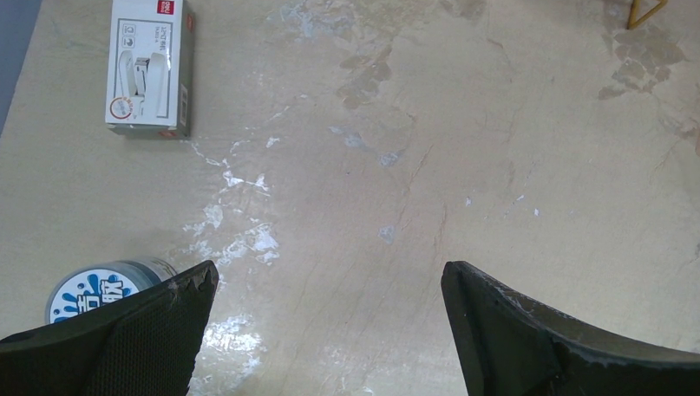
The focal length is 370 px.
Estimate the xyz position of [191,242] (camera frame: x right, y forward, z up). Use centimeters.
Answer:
(-13.7, 32.3, -3.8)

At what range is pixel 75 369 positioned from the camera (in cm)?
7.3

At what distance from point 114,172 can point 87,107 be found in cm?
6.2

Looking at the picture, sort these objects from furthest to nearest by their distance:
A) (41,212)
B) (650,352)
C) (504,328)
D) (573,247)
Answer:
(573,247) → (41,212) → (504,328) → (650,352)

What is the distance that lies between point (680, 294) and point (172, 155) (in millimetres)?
517

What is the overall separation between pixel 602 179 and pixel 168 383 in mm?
415

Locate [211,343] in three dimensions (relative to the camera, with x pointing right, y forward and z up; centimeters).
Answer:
(-11.9, 31.9, -12.5)

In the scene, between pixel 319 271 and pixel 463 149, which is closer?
pixel 319 271

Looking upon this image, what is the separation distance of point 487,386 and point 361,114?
27.6cm

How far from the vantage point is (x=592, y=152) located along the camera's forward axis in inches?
14.72

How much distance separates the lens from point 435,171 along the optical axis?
0.353 meters

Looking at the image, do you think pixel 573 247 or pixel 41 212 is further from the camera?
pixel 573 247

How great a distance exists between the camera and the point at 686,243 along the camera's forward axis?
0.378 meters

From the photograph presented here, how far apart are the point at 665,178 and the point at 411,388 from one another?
13.42 inches

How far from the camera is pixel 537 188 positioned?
36.4 centimetres

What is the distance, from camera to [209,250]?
325 millimetres

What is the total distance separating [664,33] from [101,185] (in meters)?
0.581

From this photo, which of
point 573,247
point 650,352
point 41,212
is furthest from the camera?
point 573,247

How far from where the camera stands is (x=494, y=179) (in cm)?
35.9

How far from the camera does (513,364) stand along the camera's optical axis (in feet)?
0.307

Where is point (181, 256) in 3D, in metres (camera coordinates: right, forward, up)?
(-0.145, 0.322, -0.050)

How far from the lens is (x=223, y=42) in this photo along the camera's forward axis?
34.1 cm
